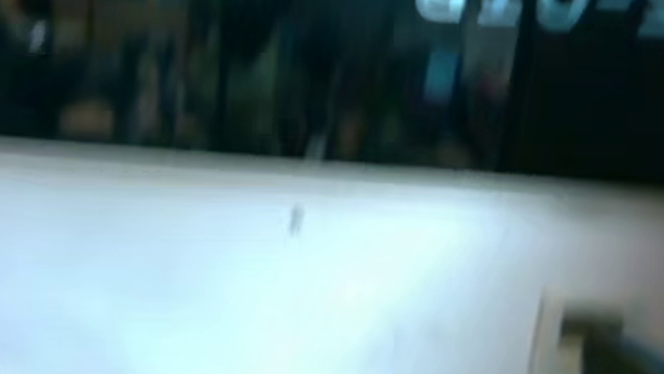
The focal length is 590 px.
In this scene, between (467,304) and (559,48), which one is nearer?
(559,48)

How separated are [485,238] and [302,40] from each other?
353mm

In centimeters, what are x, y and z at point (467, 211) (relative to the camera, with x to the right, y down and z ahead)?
(17.3, 3.0, 79.0)

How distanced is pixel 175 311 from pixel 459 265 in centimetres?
39.6

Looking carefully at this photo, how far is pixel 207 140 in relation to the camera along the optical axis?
0.798 m

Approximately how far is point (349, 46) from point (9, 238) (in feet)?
1.777

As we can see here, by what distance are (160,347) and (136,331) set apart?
4.1 centimetres

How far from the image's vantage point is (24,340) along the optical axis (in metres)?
0.838

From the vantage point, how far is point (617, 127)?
31.69 inches

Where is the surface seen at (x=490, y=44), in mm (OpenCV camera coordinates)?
(203, -185, 772)

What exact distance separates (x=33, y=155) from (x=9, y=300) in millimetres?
221

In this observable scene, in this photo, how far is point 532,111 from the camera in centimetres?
79.6

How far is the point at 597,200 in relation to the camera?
0.796 m

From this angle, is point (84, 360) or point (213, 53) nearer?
point (213, 53)

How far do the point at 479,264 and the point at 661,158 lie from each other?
27.6 cm

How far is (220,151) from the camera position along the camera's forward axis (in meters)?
0.802

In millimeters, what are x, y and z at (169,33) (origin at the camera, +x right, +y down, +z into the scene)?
(-218, -205, 760)

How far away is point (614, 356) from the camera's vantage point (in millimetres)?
88

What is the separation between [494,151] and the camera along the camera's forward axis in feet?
2.654

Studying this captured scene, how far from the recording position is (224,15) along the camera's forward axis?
0.755 m
